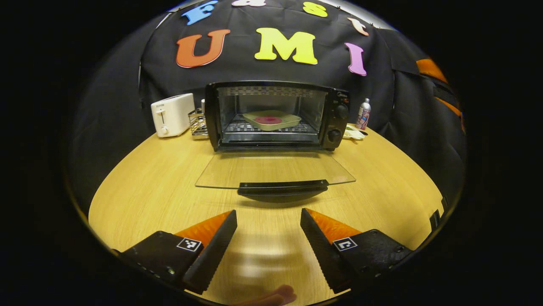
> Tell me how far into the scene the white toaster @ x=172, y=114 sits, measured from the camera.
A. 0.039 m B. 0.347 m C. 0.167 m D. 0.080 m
B
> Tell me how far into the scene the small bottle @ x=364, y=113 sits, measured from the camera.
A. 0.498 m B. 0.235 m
A
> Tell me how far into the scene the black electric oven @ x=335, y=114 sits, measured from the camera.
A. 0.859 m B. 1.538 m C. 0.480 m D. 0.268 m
D
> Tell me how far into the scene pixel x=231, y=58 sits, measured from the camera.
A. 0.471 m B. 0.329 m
A
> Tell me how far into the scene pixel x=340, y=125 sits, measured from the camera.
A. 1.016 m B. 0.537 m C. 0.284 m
C
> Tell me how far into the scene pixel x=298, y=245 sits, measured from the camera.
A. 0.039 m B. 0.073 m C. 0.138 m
C
